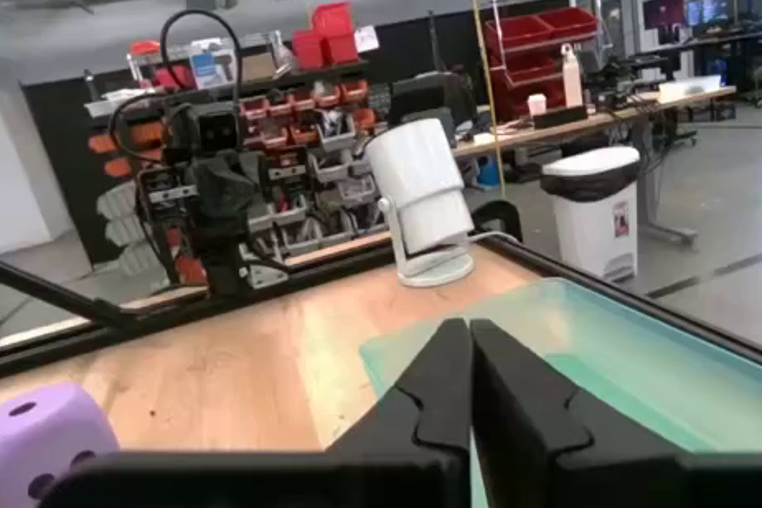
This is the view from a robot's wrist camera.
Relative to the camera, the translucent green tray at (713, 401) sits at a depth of three hundred twenty-two millimetres.
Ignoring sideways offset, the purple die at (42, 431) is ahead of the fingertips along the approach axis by two hundred two millimetres.
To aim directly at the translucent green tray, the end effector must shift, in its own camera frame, down.
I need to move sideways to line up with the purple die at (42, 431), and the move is two hundred sixty-seven millimetres to the left.
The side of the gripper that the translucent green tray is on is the right.
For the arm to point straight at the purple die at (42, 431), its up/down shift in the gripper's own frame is one hundred eighty-nine millimetres down.
